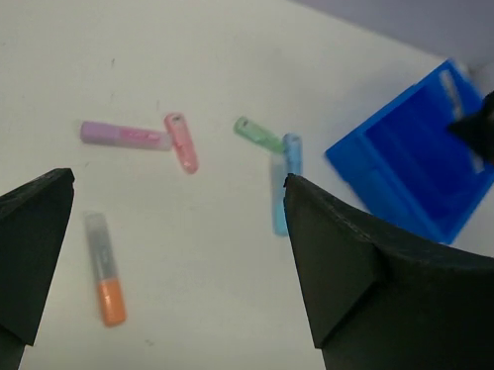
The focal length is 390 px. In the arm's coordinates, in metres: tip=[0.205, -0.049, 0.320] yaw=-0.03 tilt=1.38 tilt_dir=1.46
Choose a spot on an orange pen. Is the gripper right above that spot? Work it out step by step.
Orange pen: at (105, 271)
Spot straight below the gripper: (78, 281)
Gap right in the image: about 0.026 m
Gap up in the image: about 0.011 m
Image right, in the arm's axes = (cos(yaw), sin(yaw)) = (cos(-0.03), sin(-0.03)) = (1.000, -0.030)
Image up, in the arm's axes = (-sin(yaw), cos(yaw)) = (0.030, 1.000)
Move = gap right * image right + gap up * image up = 0.026 * (1.000, -0.030) + 0.011 * (0.030, 1.000) = (0.026, 0.010) m
Target = tip + move = (0.205, -0.049) + (0.026, 0.010) = (0.231, -0.039) m
Length of the move = sqrt(0.026^2 + 0.010^2) = 0.028 m
Lined up (within 0.02 m)? 0.028 >= 0.02, so no
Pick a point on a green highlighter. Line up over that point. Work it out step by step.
Green highlighter: at (247, 129)
Spot straight below the gripper: (78, 281)
Gap right in the image: about 0.210 m
Gap up in the image: about 0.221 m
Image right, in the arm's axes = (cos(yaw), sin(yaw)) = (cos(-0.03), sin(-0.03)) = (1.000, -0.030)
Image up, in the arm's axes = (-sin(yaw), cos(yaw)) = (0.030, 1.000)
Move = gap right * image right + gap up * image up = 0.210 * (1.000, -0.030) + 0.221 * (0.030, 1.000) = (0.217, 0.215) m
Target = tip + move = (0.205, -0.049) + (0.217, 0.215) = (0.422, 0.166) m
Length of the move = sqrt(0.217^2 + 0.215^2) = 0.305 m
Already lined up (within 0.02 m)? 0.305 >= 0.02, so no
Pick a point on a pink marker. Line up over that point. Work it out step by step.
Pink marker: at (94, 133)
Spot straight below the gripper: (78, 281)
Gap right in the image: about -0.006 m (measured parallel to the ground, though from here the point appears right of the landing spot)
Gap up in the image: about 0.169 m
Image right, in the arm's axes = (cos(yaw), sin(yaw)) = (cos(-0.03), sin(-0.03)) = (1.000, -0.030)
Image up, in the arm's axes = (-sin(yaw), cos(yaw)) = (0.030, 1.000)
Move = gap right * image right + gap up * image up = -0.006 * (1.000, -0.030) + 0.169 * (0.030, 1.000) = (-0.001, 0.169) m
Target = tip + move = (0.205, -0.049) + (-0.001, 0.169) = (0.204, 0.120) m
Length of the move = sqrt((-0.001)^2 + 0.169^2) = 0.169 m
Already lined up (within 0.02 m)? 0.169 >= 0.02, so no
